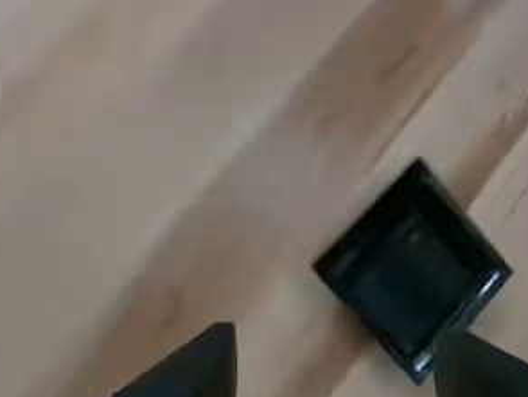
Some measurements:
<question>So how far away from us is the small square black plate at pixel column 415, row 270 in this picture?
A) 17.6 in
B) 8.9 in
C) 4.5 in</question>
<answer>B</answer>
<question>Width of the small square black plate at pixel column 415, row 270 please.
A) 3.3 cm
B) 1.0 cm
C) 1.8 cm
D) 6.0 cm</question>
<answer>D</answer>
